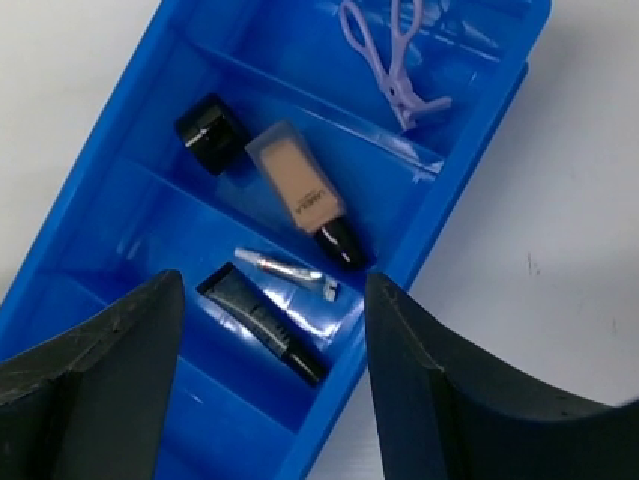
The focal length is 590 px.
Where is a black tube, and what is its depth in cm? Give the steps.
Pixel: (253, 316)
Edges: (256, 338), (280, 311)
Size in the image = √((280 - 256)² + (338 - 311)²) = 36 px
True size ≈ 2.3 cm
Depth = focal length · true size / size in the image = 590 · 2.3 / 36 = 37.7 cm
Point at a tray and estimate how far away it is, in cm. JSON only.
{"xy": [116, 259], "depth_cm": 40.7}
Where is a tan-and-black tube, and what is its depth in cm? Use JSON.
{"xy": [304, 193], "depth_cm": 34.9}
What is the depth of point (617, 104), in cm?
34.0
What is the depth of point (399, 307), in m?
0.115
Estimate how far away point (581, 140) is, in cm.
34.3
